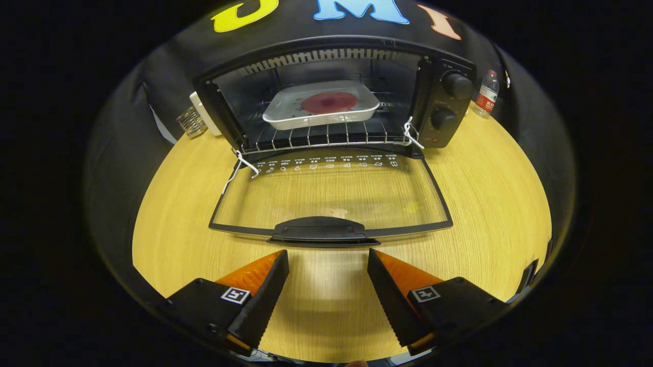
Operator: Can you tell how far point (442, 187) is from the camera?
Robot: 19.5 centimetres
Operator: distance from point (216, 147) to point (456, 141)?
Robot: 49.3 centimetres
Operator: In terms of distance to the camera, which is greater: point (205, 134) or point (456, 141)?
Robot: point (205, 134)
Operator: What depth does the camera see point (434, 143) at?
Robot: 20.7 centimetres
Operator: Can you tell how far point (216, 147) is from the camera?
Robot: 29.7 centimetres
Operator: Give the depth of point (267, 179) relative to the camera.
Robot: 22.9 centimetres
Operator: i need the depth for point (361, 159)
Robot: 22.5 centimetres
